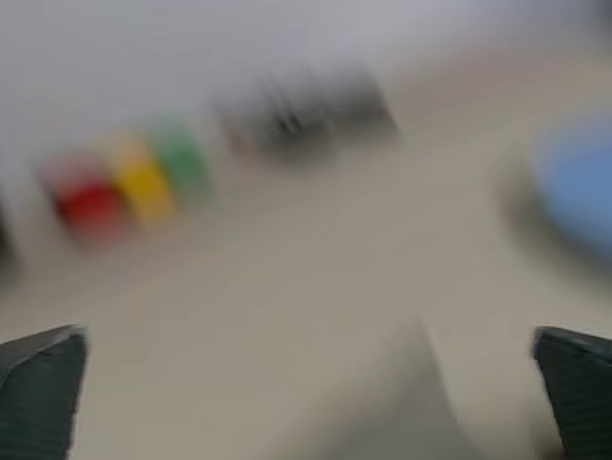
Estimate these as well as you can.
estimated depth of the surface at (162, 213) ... 21 in
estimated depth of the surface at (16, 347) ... 3 in
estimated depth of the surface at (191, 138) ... 25 in
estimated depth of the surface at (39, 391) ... 3 in
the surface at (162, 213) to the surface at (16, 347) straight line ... 18 in
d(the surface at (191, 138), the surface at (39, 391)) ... 22 in
